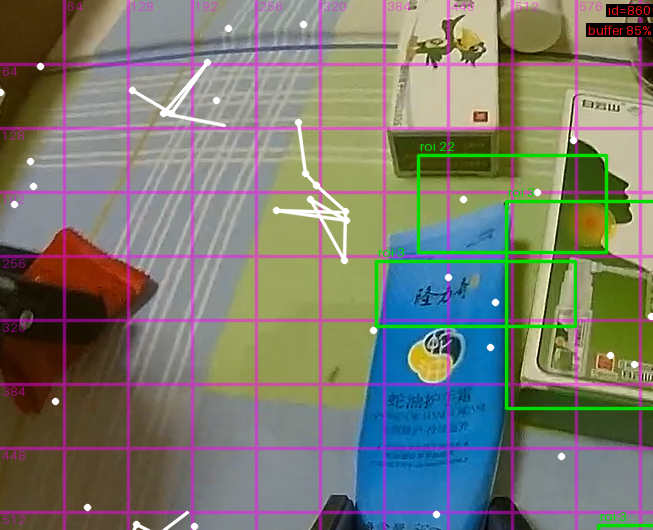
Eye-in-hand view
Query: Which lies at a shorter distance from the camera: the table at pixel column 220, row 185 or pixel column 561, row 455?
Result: Pixel column 561, row 455, by the look of it.
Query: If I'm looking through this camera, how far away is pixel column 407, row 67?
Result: Roughly 224 millimetres from the viewpoint.
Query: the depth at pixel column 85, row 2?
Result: Maybe 367 millimetres.
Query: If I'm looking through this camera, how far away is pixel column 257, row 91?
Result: Approximately 273 millimetres.
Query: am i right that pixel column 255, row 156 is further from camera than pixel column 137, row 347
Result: yes
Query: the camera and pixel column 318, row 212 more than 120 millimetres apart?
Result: yes
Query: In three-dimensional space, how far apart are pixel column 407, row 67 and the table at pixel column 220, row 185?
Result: They're about 85 millimetres apart.
